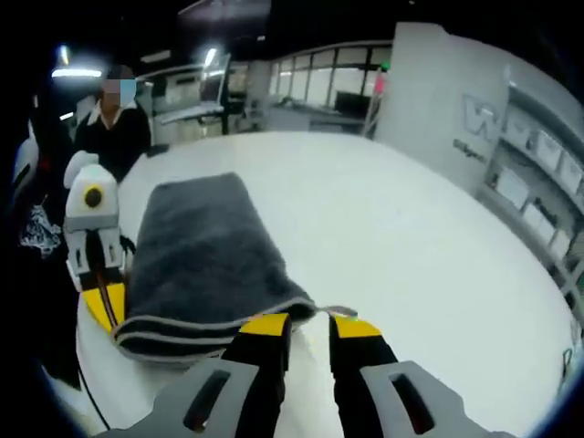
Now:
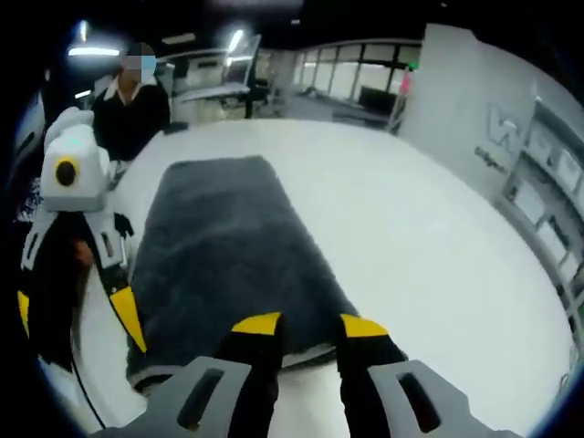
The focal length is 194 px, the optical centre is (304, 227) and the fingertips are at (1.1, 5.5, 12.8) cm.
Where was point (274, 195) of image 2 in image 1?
[243, 208]
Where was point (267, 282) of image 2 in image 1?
[234, 279]
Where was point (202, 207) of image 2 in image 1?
[182, 222]
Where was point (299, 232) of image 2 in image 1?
[262, 238]
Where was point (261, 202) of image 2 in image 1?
[231, 214]
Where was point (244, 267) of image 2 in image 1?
[217, 268]
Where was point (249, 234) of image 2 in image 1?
[219, 241]
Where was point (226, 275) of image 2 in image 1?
[203, 274]
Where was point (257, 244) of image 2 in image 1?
[226, 248]
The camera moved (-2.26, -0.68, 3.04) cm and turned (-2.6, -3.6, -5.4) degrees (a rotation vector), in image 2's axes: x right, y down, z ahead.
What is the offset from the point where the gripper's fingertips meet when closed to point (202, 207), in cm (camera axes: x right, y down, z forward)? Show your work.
Match in image 1: (182, 222)
Lens distortion: too large to triangulate
Estimated depth ≈ 20.3 cm
Right of the camera ≈ -12.0 cm
Down from the camera ≈ -2.4 cm
From the fingertips = (right, down, depth) − fingertips = (-12.0, -2.4, 20.3) − (1.1, 5.5, 12.8) = (-13.1, -7.9, 7.5) cm
Between the fingers? no
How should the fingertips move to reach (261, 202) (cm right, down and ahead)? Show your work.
Match in image 1: (231, 214)
Lens distortion: too large to triangulate
Estimated depth ≈ 22.4 cm
Right of the camera ≈ -5.1 cm
Down from the camera ≈ -3.0 cm
From the fingertips = (right, down, depth) − fingertips = (-5.1, -3.0, 22.4) − (1.1, 5.5, 12.8) = (-6.2, -8.5, 9.6) cm
Between the fingers? no
